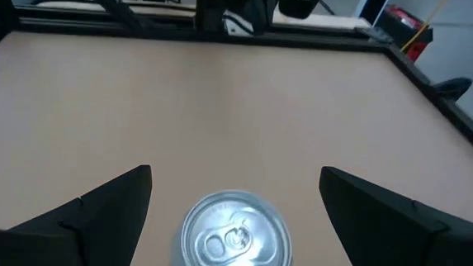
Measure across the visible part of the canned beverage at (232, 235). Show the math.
Actual span ≈ 5.4 cm
Edge pixels: (175, 235), (288, 235)
Span in pixels = 288 − 175 = 113 px
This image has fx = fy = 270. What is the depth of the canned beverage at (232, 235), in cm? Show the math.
Depth = focal length × actual span / span in pixels = 270 × 5.4 / 113 = 12.9 cm
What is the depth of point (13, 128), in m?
0.321
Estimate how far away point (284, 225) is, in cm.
13.2
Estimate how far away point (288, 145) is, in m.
0.347
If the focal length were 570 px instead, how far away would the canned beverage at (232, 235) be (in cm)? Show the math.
Depth = focal length × actual span / span in pixels = 570 × 5.4 / 113 = 27.2 cm
